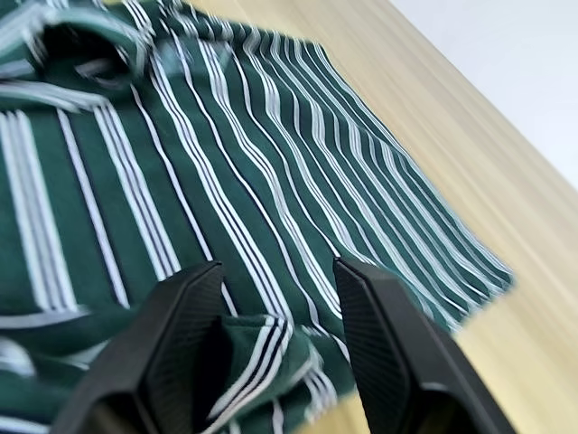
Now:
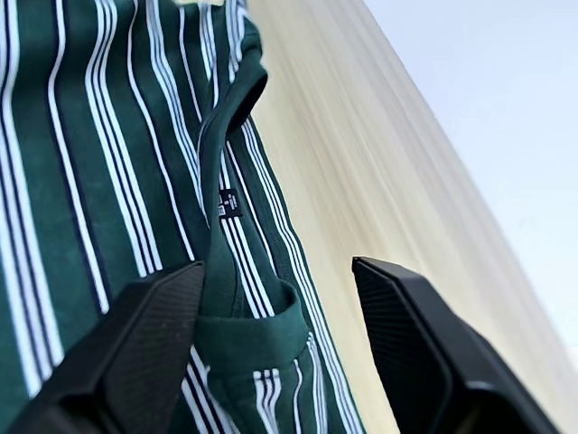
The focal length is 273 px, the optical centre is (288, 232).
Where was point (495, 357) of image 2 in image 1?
on the gripper
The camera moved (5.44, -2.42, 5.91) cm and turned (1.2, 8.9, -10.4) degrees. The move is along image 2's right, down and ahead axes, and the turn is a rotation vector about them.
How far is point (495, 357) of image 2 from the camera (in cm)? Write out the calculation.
Same point in image 1: it moves with the camera, so can't triangulate
Depth: about 5.4 cm
